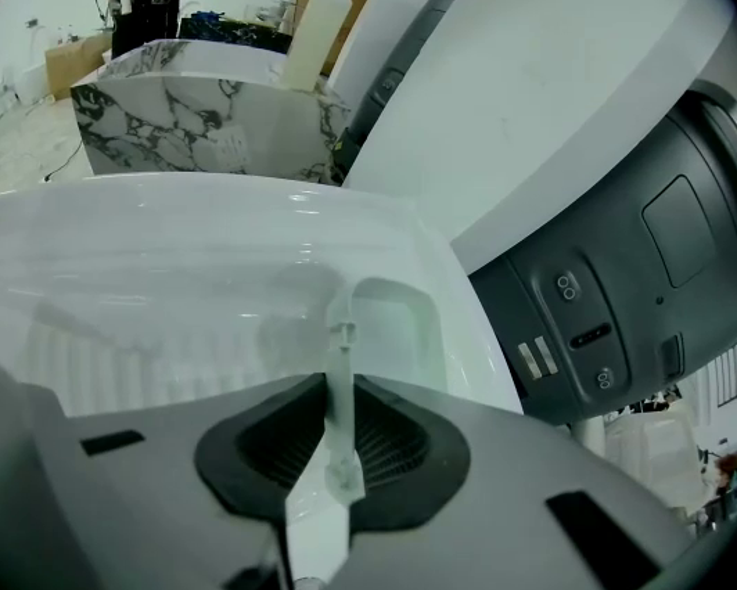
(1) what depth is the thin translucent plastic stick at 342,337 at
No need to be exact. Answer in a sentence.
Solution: The estimated depth of the thin translucent plastic stick at 342,337 from the camera is 110 mm.
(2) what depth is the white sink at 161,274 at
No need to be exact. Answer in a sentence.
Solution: The estimated depth of the white sink at 161,274 from the camera is 86 mm.
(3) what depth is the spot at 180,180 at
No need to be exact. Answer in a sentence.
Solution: The estimated depth of the spot at 180,180 from the camera is 95 mm.
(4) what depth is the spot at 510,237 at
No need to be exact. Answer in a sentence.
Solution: The estimated depth of the spot at 510,237 from the camera is 287 mm.
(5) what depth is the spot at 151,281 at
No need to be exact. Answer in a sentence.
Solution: The estimated depth of the spot at 151,281 from the camera is 81 mm.
